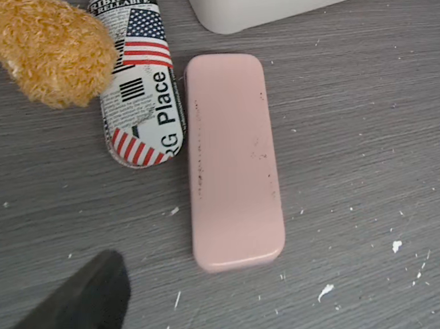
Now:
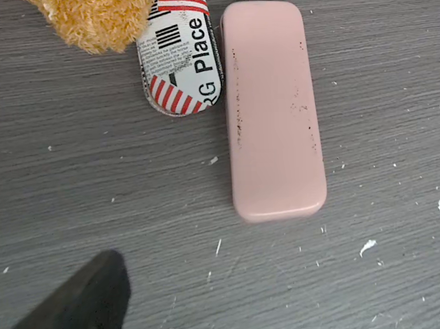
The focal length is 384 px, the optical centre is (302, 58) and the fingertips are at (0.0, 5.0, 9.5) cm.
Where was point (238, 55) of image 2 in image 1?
[200, 106]
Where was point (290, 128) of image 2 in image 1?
[250, 176]
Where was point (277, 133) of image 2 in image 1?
[237, 182]
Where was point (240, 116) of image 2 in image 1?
[201, 166]
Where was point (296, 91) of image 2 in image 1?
[256, 140]
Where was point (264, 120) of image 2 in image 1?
[224, 169]
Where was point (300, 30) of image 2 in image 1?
[261, 81]
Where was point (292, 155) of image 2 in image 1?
[252, 203]
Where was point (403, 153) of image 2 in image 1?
[359, 197]
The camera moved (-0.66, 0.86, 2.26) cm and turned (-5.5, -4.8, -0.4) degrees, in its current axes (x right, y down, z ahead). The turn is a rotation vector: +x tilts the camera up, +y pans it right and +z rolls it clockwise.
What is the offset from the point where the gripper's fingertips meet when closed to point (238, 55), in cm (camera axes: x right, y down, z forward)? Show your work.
In image 1: (200, 106)
Lens distortion: small, but non-square pixels can throw off triangulation
Depth ≈ 29.8 cm
Right of the camera = (x − centre x) × depth / focal length = (238 − 302) × 29.8 / 384 = -5.0 cm
Down from the camera = (y − centre y) × depth / focal length = (55 − 58) × 29.8 / 384 = -0.2 cm
From the fingertips = (right, down, depth) − fingertips = (-5.0, -0.2, 29.8) − (0.0, 5.0, 9.5) = (-5.0, -5.2, 20.3) cm
If I closed now, would that point be between the fingertips? no
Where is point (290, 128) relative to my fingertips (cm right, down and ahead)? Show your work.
In image 1: (250, 176)
Lens distortion: small
With the camera's turn undone = (250, 176) rotated by (5.5, 4.8, 0.4) degrees = (283, 136)
Disparity in y = 136 − 128 = 8 px, too small to triangulate
Depth ≈ 28.6 cm
Right of the camera ≈ -0.8 cm
Down from the camera ≈ 4.9 cm
From the fingertips = (right, down, depth) − fingertips = (-0.8, 4.9, 28.6) − (0.0, 5.0, 9.5) = (-0.8, -0.1, 19.1) cm
If I closed now, would that point be between the fingertips? no
